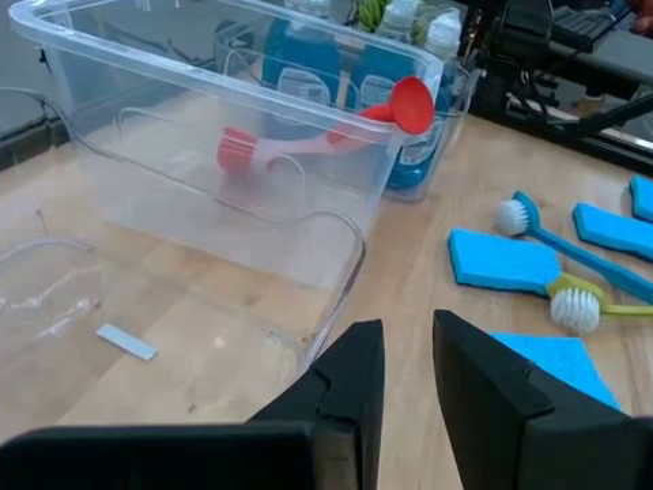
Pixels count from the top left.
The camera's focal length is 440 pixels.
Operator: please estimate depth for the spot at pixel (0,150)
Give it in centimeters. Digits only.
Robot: 39.3
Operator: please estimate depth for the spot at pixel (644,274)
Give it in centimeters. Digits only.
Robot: 43.4
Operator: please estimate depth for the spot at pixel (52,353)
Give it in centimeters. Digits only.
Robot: 26.9
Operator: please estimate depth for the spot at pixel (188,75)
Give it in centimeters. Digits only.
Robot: 24.3
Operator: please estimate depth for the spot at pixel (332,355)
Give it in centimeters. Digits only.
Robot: 8.0
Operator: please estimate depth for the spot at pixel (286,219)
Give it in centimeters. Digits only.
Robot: 30.3
